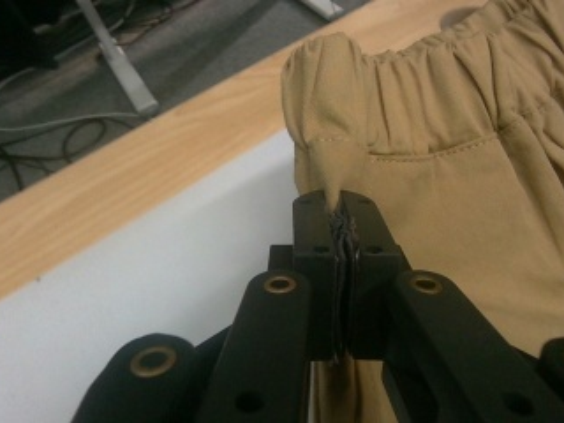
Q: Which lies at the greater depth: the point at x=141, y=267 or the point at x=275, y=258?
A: point at x=141, y=267
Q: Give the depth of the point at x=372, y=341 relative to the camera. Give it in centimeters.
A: 8.2
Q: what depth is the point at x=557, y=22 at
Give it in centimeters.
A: 20.5
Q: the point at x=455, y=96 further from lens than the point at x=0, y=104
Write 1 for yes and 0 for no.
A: 0
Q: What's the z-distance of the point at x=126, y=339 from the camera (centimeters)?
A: 17.9
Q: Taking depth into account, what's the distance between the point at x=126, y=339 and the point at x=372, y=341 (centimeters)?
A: 13.7
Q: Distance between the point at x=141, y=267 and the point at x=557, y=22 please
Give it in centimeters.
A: 26.2
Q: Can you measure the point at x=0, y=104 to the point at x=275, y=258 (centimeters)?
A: 178.1
